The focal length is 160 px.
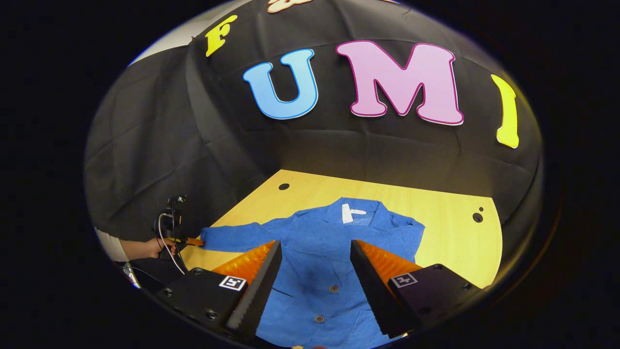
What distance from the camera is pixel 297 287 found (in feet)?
0.967

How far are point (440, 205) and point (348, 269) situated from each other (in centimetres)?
42.7

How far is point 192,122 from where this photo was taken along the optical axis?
0.630m

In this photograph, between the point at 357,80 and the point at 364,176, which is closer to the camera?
the point at 357,80

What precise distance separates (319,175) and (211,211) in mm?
768

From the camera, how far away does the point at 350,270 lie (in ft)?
1.034

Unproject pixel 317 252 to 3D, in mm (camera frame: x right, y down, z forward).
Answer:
(18, 235, 392)

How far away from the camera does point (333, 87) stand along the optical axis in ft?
1.370

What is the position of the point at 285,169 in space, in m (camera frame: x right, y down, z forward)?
(-0.146, -0.057, 0.859)

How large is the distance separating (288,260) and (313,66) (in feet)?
2.240

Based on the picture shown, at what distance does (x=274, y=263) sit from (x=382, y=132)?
0.500 meters

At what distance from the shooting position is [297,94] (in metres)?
0.490

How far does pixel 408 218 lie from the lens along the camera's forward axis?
1.323ft

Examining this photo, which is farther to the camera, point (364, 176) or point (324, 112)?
point (364, 176)

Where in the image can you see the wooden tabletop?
[445, 218]

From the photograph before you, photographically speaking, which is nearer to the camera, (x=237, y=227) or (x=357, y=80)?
(x=357, y=80)

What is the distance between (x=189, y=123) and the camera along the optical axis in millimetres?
616

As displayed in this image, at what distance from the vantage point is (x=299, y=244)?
0.431 metres
